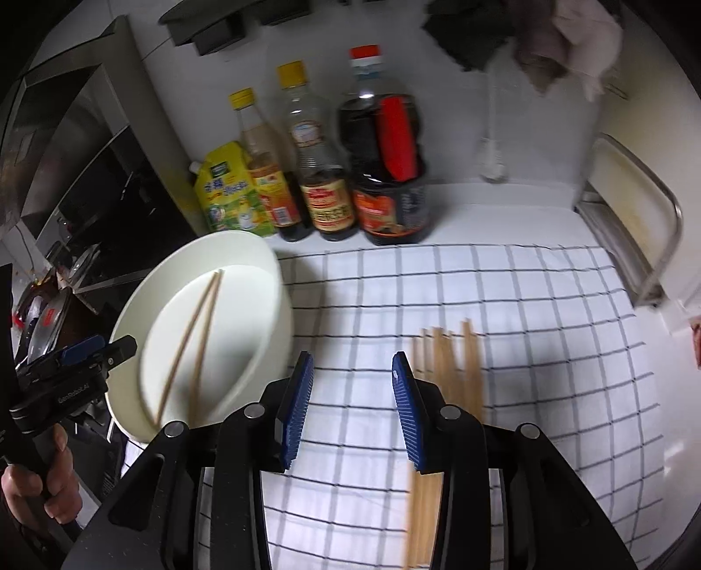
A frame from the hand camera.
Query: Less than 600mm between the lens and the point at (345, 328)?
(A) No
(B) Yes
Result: B
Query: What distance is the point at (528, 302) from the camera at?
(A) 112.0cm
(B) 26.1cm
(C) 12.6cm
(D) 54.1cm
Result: B
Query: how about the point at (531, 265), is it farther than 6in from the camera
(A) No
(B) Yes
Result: B
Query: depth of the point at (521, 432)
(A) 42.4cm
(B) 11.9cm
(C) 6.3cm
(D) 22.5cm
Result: C
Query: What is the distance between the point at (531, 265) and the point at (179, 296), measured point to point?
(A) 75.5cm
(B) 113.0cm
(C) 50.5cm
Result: C
